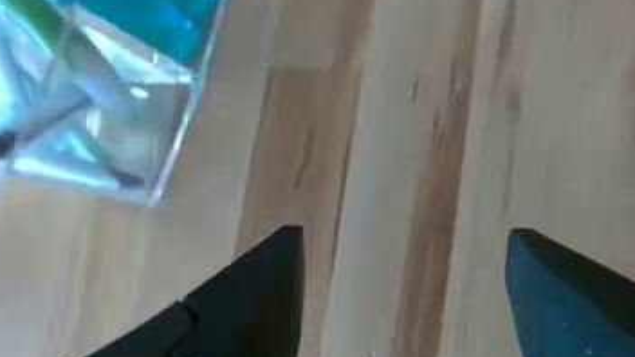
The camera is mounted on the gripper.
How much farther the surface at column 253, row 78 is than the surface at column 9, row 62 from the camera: 0.056 meters.
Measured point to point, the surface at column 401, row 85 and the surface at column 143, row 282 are 0.139 meters apart.
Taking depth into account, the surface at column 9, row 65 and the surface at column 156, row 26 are 0.059 meters apart.
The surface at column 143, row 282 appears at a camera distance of 0.259 meters.
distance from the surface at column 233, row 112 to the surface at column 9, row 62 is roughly 0.088 meters
